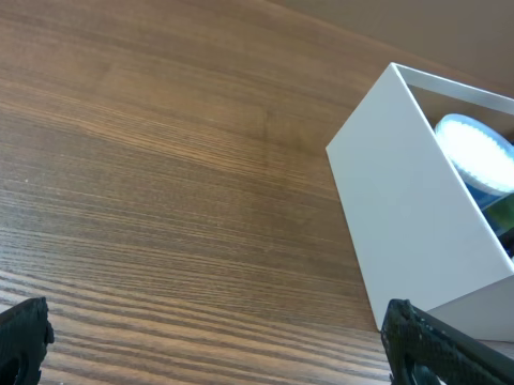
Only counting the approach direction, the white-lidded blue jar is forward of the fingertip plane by 18.2 cm.
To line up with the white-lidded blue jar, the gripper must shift right.
